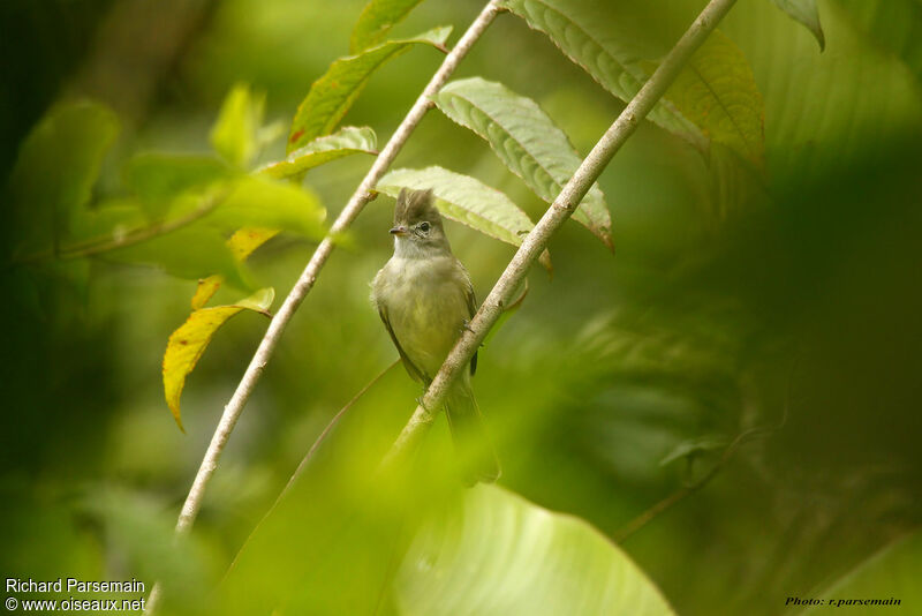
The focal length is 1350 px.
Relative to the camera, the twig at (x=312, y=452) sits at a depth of 0.545m.
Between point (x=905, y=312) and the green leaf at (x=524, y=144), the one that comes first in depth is point (x=905, y=312).
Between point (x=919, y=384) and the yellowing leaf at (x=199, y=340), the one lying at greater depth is the yellowing leaf at (x=199, y=340).
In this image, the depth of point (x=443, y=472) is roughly 0.487m.
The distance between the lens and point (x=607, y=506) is 0.653m.
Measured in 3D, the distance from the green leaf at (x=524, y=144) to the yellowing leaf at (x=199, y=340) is 0.191m.
